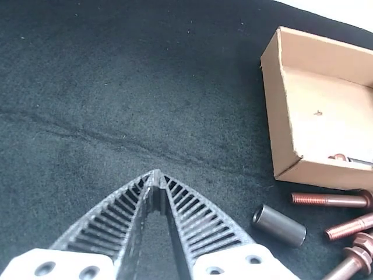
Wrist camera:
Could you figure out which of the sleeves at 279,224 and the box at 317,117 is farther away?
The box.

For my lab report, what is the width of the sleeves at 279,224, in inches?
0.6 inches.

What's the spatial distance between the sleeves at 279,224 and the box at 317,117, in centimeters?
13.2 centimeters.

